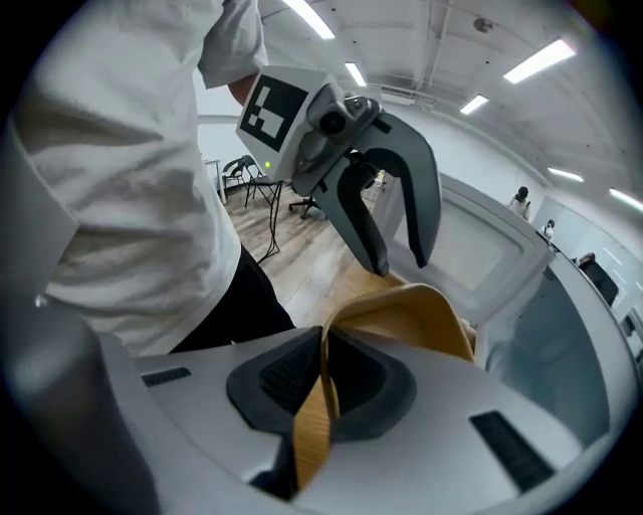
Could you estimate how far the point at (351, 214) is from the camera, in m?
0.121 meters
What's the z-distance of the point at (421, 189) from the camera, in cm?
8.2 centimeters
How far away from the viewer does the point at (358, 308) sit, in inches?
4.7 inches
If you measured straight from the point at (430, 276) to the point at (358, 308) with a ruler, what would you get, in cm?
26.7 centimeters
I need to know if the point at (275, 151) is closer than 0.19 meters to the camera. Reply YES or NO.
YES
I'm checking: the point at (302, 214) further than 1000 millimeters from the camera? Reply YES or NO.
YES
